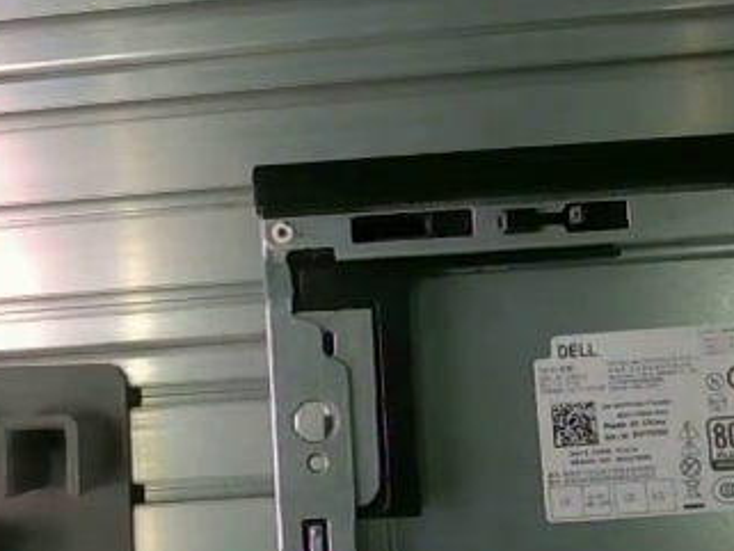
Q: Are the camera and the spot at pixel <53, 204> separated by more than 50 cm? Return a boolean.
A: False
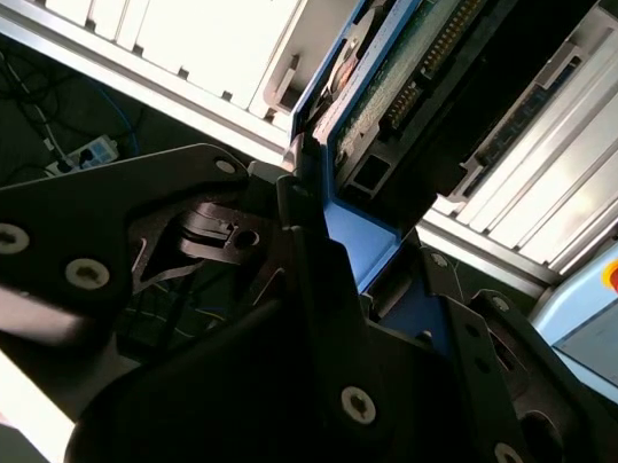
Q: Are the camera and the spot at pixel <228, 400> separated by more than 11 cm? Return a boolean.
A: False
